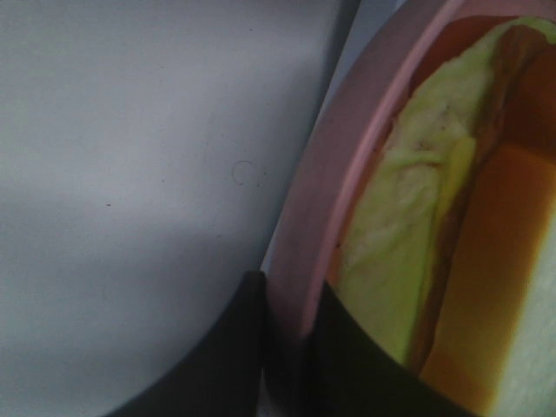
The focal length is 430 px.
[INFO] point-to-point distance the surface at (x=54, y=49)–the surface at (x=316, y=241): 0.148 m
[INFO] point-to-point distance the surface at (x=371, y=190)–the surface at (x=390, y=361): 0.051 m
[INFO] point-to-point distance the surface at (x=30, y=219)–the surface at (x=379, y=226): 0.147 m
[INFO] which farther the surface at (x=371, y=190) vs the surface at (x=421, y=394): The surface at (x=371, y=190)
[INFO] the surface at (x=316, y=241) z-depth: 0.089 m
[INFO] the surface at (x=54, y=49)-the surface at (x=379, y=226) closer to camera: The surface at (x=379, y=226)
